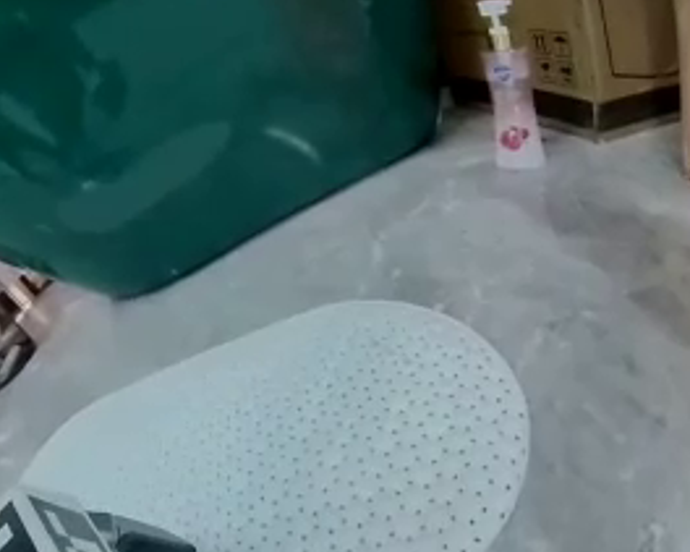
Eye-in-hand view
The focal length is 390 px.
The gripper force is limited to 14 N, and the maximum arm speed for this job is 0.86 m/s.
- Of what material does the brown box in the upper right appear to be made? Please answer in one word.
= Cardboard
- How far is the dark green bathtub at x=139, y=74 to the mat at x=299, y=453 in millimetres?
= 574
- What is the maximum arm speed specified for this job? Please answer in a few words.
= 0.86 m/s
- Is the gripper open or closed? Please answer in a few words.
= Cannot be determined from this view
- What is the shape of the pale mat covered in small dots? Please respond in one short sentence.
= The mat is an elongated oval with rounded ends.
